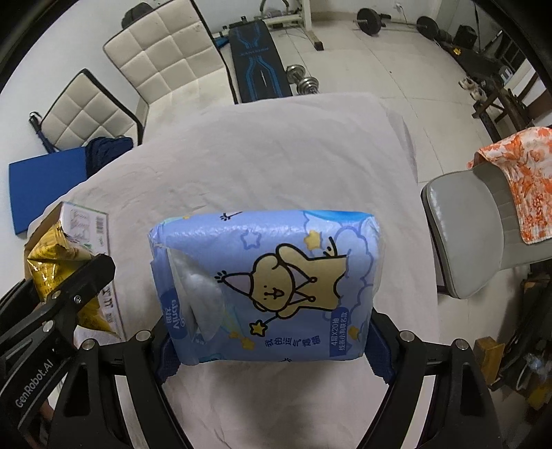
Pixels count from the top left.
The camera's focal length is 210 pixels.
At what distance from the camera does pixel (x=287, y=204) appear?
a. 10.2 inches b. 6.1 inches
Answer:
a
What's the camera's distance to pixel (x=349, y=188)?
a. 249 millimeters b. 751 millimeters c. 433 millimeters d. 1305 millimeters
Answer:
a
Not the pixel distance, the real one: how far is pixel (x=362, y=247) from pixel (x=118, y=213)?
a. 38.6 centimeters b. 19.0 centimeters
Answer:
a
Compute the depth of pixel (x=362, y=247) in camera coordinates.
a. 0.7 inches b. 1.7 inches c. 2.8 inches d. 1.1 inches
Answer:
c
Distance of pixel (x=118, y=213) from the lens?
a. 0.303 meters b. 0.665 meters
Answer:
a
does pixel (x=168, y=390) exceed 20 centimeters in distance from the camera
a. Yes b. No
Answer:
a
